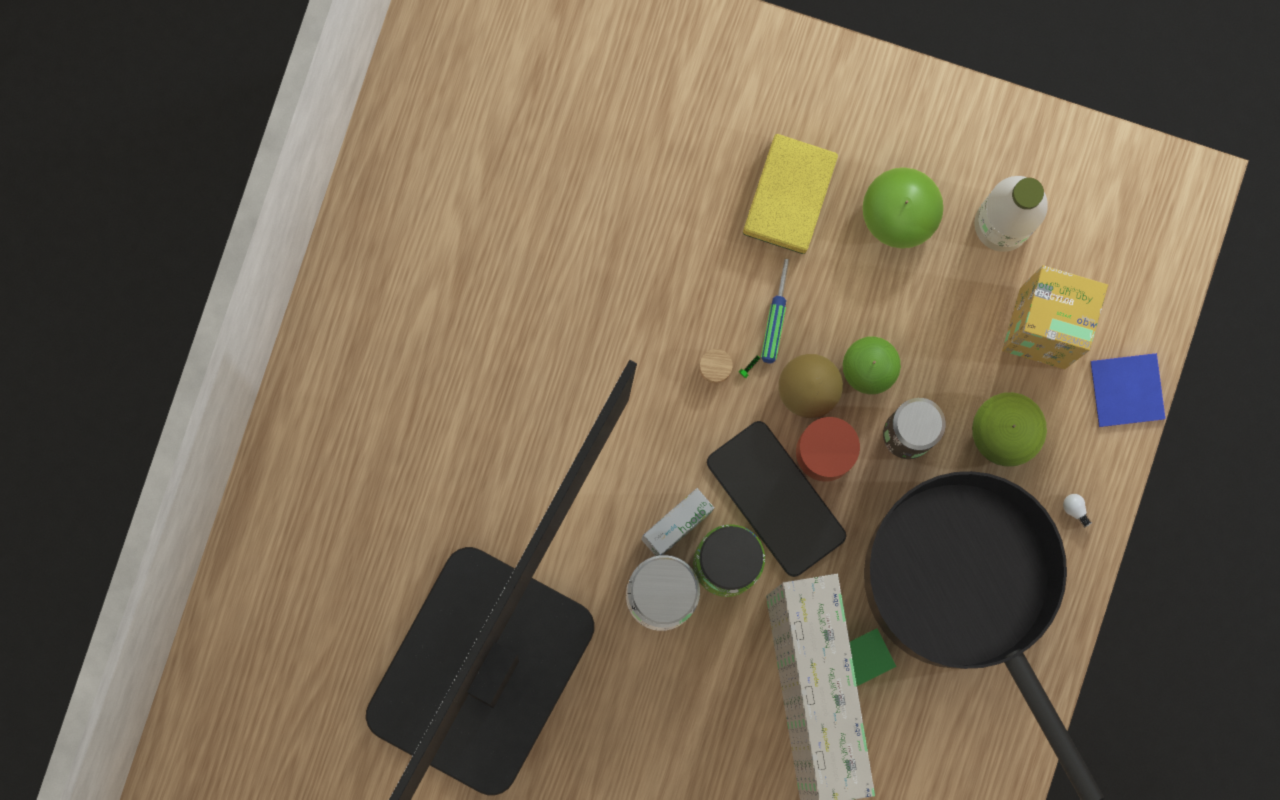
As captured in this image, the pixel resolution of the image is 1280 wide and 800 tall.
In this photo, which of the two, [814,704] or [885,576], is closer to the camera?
[814,704]

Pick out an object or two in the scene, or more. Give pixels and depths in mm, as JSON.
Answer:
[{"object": "sponge", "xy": [790, 194], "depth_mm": 4236}, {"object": "box", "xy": [677, 523], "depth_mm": 4157}]

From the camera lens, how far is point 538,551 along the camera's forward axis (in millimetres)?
3836

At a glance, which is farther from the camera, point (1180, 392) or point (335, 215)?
point (1180, 392)

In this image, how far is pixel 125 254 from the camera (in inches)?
200.82

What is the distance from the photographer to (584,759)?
421.5 cm

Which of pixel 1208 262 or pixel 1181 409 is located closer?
pixel 1208 262

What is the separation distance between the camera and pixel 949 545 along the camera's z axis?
13.909ft

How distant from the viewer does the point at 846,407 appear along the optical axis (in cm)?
425.4

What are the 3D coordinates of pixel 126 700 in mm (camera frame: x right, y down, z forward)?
(-497, 291, 3954)

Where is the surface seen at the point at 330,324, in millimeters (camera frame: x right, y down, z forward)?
(-322, -79, 4249)

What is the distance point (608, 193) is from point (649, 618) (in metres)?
0.46

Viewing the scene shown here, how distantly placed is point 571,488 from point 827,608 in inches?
11.93

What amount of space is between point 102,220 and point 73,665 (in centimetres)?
55.6

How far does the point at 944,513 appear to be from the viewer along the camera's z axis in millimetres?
4242

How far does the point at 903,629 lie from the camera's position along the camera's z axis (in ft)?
13.88

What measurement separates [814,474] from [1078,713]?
100.3cm

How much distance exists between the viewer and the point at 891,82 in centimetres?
428.6
